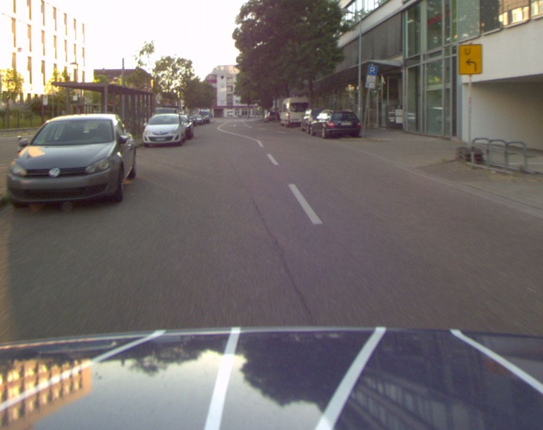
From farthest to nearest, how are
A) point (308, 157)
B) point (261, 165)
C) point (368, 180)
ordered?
1. point (308, 157)
2. point (261, 165)
3. point (368, 180)

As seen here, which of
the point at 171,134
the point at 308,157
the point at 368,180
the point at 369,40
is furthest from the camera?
the point at 369,40

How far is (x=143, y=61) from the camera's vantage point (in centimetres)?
3012

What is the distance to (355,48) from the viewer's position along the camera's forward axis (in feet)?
103

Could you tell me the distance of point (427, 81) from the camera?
2038 cm

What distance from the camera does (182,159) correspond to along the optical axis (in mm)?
14177

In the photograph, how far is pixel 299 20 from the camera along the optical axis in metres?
27.6

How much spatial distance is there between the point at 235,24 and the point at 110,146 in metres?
23.5

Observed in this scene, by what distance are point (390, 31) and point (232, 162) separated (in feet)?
54.3

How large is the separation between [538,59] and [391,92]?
47.3 feet

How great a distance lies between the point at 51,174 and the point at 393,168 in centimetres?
836

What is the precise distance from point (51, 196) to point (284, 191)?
4.19 metres

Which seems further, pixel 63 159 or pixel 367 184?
pixel 367 184

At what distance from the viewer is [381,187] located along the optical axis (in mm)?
8868

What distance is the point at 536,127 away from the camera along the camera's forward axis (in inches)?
720

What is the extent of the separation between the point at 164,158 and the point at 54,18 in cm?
6462

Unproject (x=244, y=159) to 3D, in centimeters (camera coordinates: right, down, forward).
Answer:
(-93, -178, 1370)

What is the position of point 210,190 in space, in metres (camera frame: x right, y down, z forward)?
(-1.28, -0.50, 8.73)

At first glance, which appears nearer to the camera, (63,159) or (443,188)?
(63,159)

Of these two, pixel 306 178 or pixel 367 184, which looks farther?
pixel 306 178

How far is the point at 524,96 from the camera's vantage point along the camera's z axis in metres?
17.9

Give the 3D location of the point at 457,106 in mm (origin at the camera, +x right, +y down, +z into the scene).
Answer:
(7641, -4495, 17902)

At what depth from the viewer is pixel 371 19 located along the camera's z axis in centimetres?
2770
